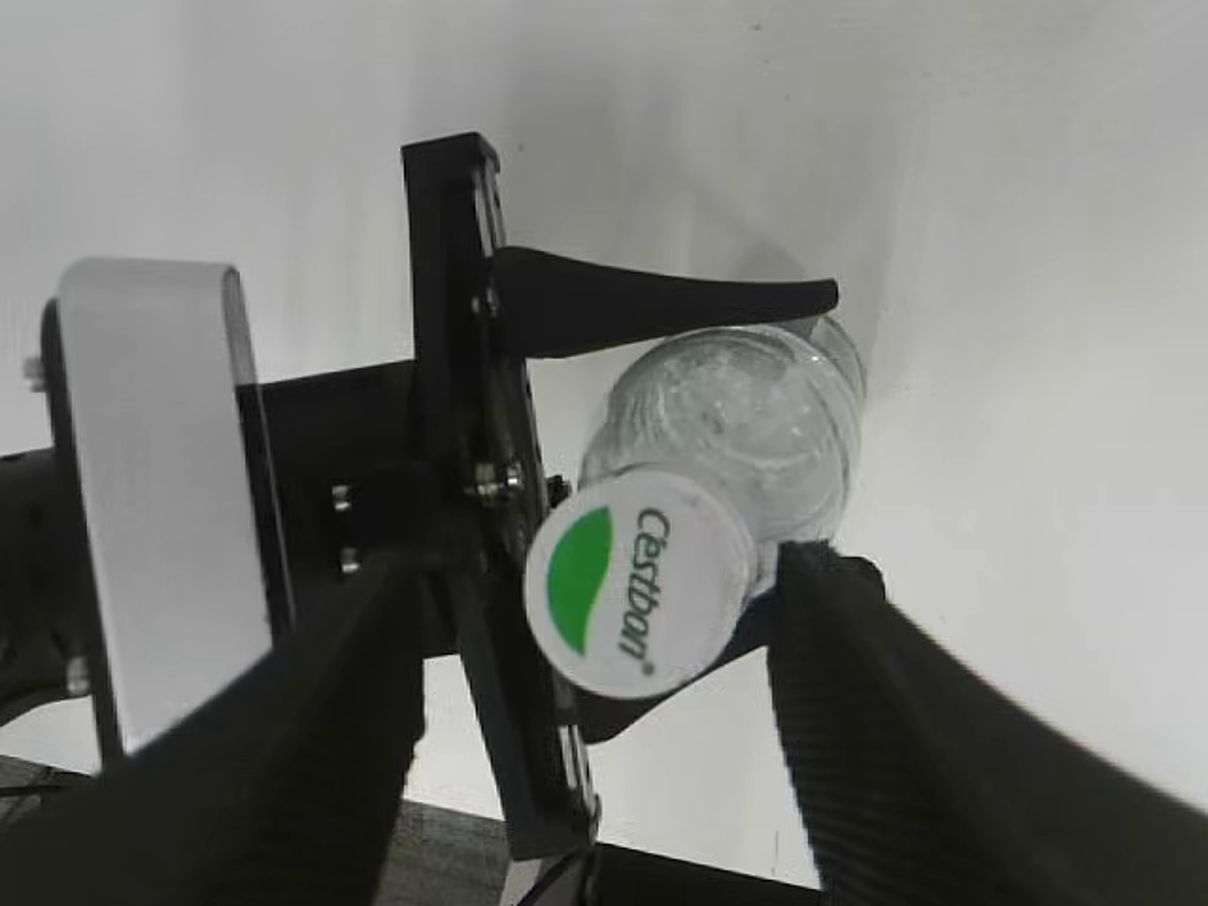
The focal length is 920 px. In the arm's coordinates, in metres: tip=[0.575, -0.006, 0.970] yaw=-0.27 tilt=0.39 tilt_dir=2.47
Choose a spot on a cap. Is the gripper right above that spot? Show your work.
Cap: at (633, 587)
Spot straight below the gripper: (636, 563)
Error right in the picture ≈ 0.000 m
Error up in the picture ≈ -0.004 m
Picture right, in the arm's axes = (cos(yaw), sin(yaw)) = (cos(-0.27), sin(-0.27)) = (0.964, -0.267)
Picture up, in the arm's axes = (-sin(yaw), cos(yaw)) = (0.267, 0.964)
Move = error right × picture right + error up × picture up = 0.000 × (0.964, -0.267) + (-0.004) × (0.267, 0.964) = (-0.001, -0.004) m
Goal = tip + move = (0.575, -0.006) + (-0.001, -0.004) = (0.574, -0.010) m
Length of the move = √((-0.001)² + (-0.004)²) = 0.004 m
Lined up (within 0.02 m)? 0.004 < 0.02, so yes
